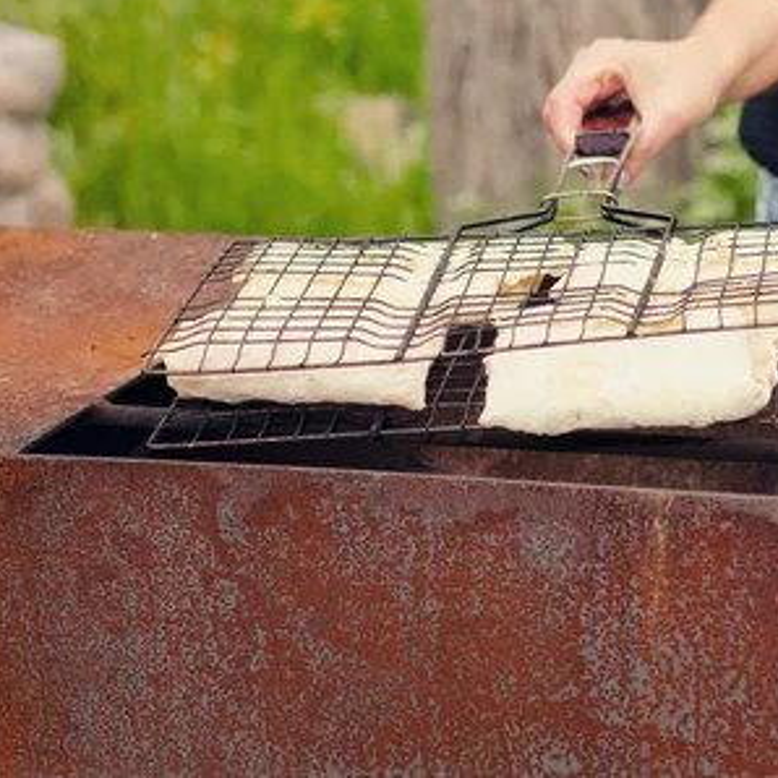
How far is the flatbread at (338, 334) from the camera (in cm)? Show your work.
Edge pixels: (152, 363), (574, 245)
Physical size ≈ 21.1 cm
Size in the image = √((574 − 152)² + (363 − 245)²) = 438 px
Focal length ≈ 4300 px
Depth = focal length × physical size / size in the image = 4300 × 21.1 / 438 = 207.1 cm
